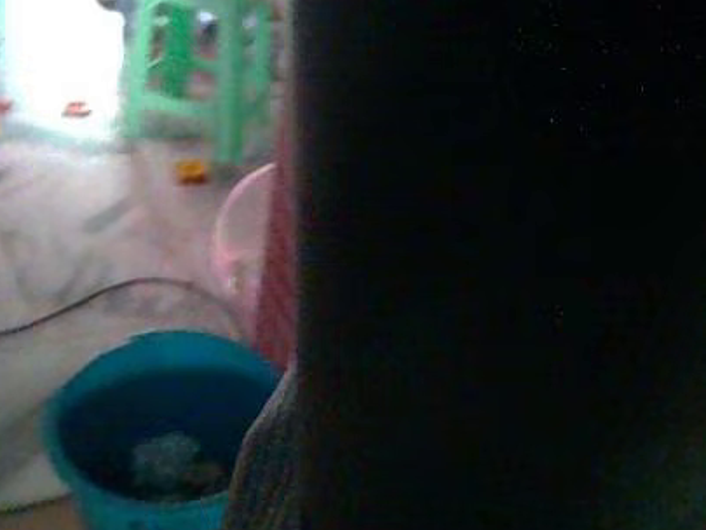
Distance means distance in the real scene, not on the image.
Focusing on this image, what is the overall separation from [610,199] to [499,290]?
0.035 feet

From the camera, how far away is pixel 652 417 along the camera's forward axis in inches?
2.22

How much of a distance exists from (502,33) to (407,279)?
0.066ft

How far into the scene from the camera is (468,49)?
49 mm

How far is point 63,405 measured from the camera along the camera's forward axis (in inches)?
30.24

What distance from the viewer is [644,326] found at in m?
0.053

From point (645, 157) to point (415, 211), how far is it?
1.7cm

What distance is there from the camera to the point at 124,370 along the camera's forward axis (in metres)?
0.847

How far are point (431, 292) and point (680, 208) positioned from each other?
0.064ft

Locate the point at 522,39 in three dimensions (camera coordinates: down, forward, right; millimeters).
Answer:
(-15, 48, 12)

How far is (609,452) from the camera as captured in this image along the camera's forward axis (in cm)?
5.8

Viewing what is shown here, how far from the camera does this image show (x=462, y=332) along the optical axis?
0.056 meters

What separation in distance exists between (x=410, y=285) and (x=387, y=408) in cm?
1.2

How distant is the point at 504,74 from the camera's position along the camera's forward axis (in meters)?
0.049

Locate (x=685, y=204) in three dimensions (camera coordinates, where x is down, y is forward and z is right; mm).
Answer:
(-4, 50, 24)

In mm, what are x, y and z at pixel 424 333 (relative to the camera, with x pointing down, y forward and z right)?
(6, 57, 6)

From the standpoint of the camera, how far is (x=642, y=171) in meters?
0.049
